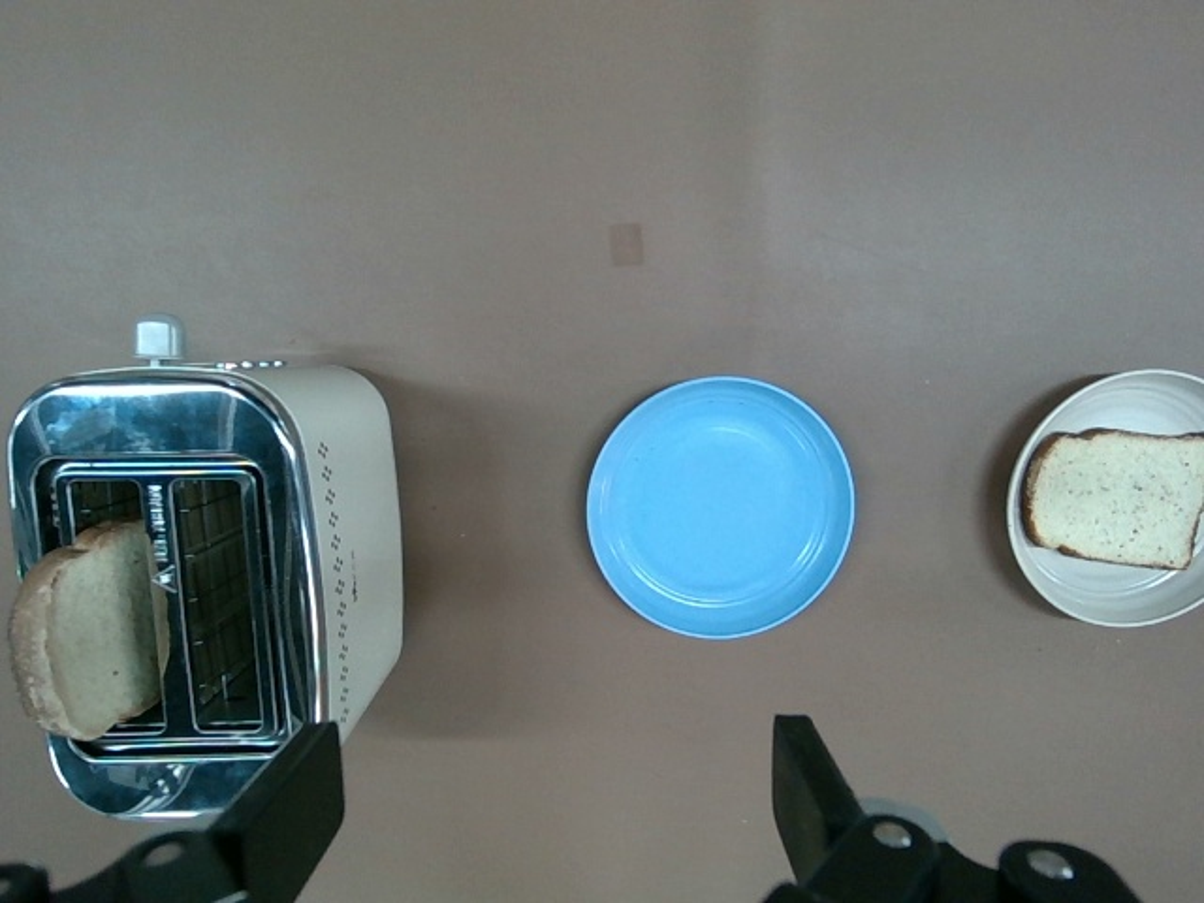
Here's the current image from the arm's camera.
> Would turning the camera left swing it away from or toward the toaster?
toward
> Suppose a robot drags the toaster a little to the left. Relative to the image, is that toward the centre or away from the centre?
away from the centre
